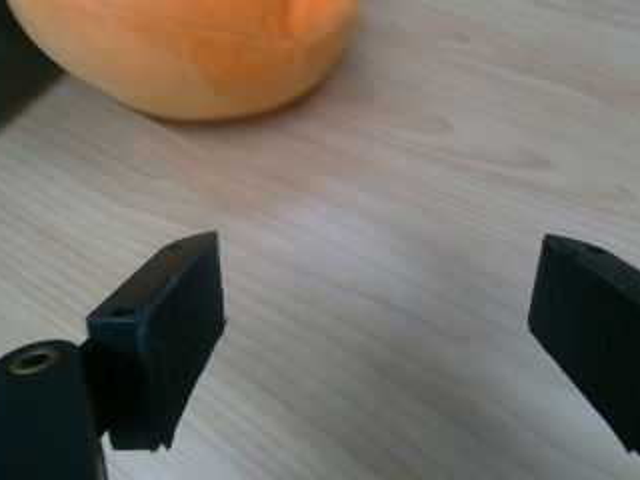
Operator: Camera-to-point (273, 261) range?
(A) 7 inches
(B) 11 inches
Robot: (A) 7 inches
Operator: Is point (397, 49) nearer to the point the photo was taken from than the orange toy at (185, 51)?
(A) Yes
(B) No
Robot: (B) No
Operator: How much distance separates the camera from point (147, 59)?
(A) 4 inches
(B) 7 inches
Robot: (B) 7 inches
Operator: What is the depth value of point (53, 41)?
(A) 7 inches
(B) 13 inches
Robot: (A) 7 inches
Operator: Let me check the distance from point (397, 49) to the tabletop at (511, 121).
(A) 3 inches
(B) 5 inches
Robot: (A) 3 inches
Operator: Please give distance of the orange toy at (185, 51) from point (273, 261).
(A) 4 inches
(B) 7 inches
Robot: (A) 4 inches
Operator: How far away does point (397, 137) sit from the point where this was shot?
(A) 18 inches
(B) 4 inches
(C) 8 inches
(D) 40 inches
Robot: (C) 8 inches
